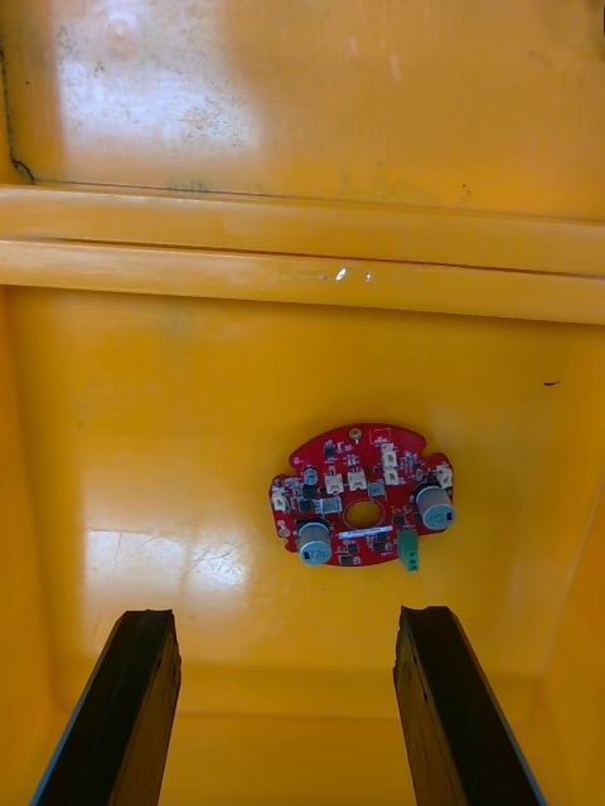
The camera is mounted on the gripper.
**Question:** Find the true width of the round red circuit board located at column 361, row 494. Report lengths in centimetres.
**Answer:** From the image, the width of the round red circuit board located at column 361, row 494 is estimated at 8.9 cm.

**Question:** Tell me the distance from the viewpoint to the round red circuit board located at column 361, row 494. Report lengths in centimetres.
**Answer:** The round red circuit board located at column 361, row 494 appears at a camera distance of 24.9 cm.

